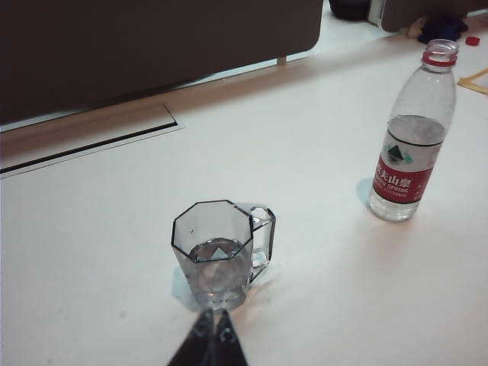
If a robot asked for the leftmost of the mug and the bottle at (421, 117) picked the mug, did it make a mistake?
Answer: no
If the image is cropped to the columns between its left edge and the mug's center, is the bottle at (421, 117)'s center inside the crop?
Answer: no
